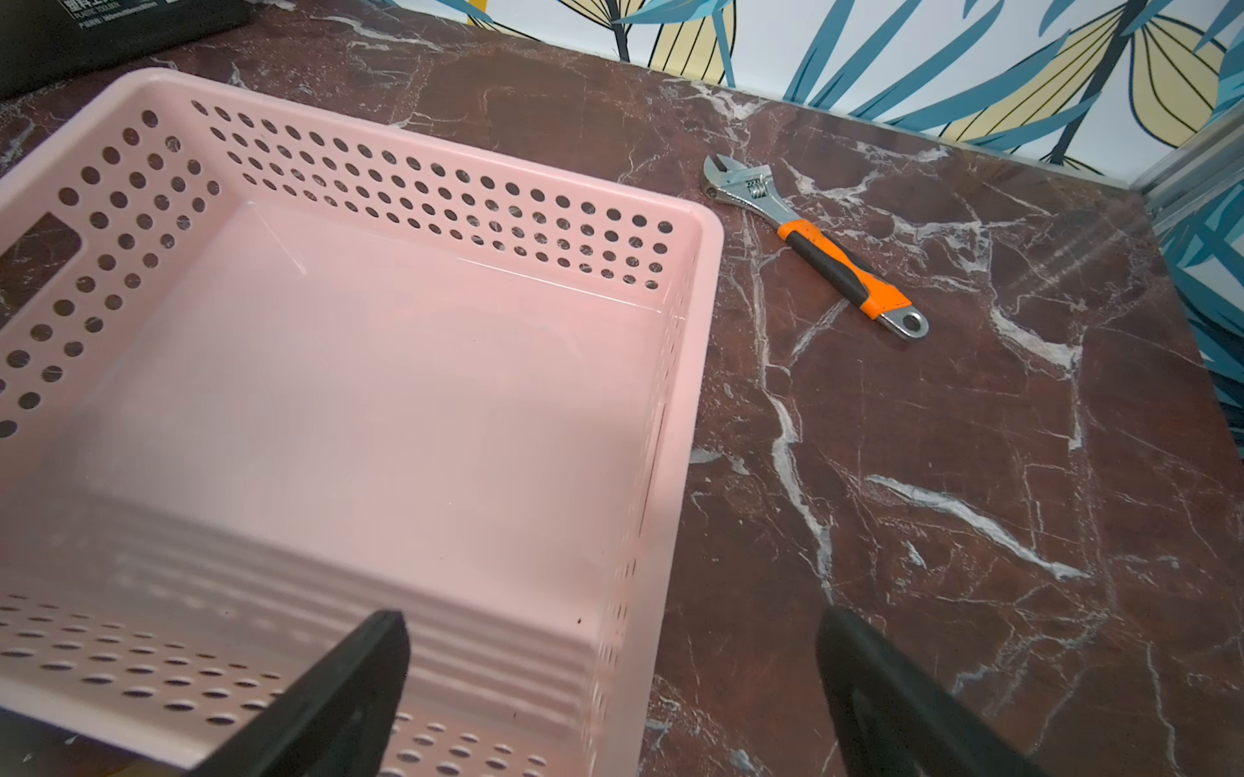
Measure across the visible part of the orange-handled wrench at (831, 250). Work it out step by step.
Actual size ≈ 20.2 cm
Edge pixels: (707, 157), (928, 324)
Size in the image = √((928 − 707)² + (324 − 157)²) = 277 px
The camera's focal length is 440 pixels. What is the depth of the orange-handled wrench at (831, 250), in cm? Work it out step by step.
Distance from the camera = focal length × actual size ÷ size in the image = 440 × 20.2 ÷ 277 = 32.1 cm
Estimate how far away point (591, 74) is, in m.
0.407
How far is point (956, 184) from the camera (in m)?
0.382
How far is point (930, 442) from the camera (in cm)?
27.9
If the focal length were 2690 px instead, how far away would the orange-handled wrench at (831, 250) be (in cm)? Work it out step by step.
Distance from the camera = focal length × actual size ÷ size in the image = 2690 × 20.2 ÷ 277 = 196.2 cm
